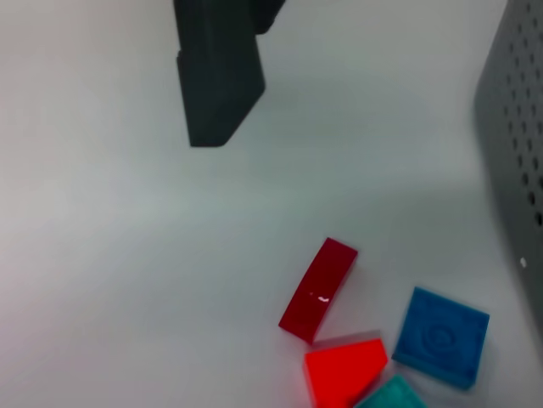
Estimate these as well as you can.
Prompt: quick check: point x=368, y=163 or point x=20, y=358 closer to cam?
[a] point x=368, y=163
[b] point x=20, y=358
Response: [b]

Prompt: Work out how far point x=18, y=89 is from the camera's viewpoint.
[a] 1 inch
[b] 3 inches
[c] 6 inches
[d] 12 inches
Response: [d]

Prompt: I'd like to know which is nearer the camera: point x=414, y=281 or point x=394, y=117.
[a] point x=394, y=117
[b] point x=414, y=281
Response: [b]

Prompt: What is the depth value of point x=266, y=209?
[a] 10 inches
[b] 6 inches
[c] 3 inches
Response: [a]

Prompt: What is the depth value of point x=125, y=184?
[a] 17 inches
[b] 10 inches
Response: [b]

